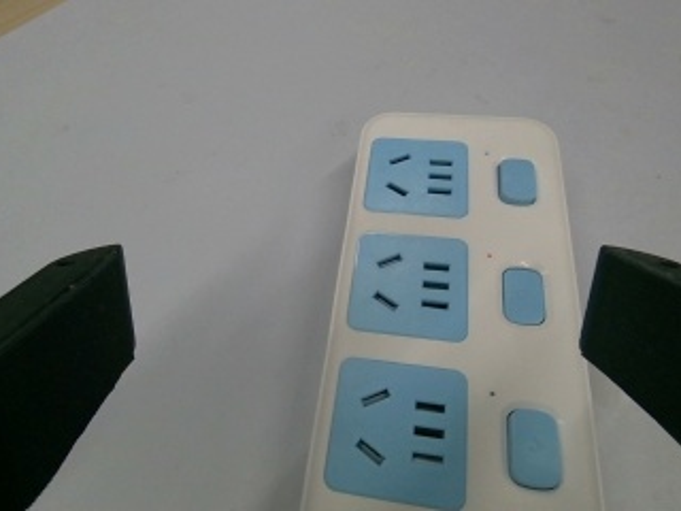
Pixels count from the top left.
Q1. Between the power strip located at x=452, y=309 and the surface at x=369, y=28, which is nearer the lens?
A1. The power strip located at x=452, y=309

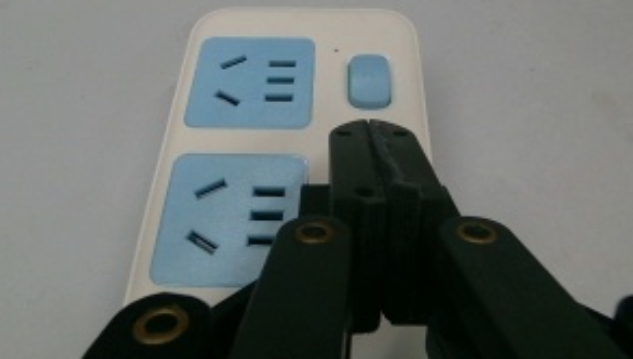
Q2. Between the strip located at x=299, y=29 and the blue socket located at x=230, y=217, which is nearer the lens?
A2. The blue socket

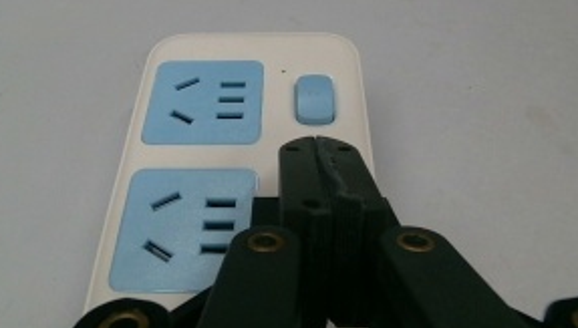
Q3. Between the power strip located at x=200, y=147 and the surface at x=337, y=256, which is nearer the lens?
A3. The surface at x=337, y=256

